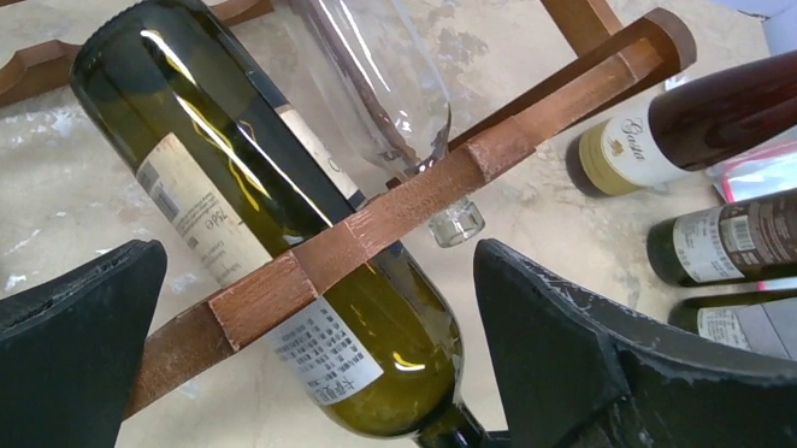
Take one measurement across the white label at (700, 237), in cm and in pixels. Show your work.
Actual size ≈ 6.5 cm
Edges: (692, 213), (715, 281)
Size in the image = √((715 - 692)² + (281 - 213)²) = 72 px
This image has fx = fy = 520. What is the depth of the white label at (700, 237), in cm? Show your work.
Depth = focal length · actual size / size in the image = 520 · 6.5 / 72 = 46.9 cm
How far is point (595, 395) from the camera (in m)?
0.08
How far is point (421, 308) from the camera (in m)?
0.22
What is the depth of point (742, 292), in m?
0.49
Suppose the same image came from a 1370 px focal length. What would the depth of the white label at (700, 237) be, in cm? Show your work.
Depth = focal length · actual size / size in the image = 1370 · 6.5 / 72 = 123.7 cm
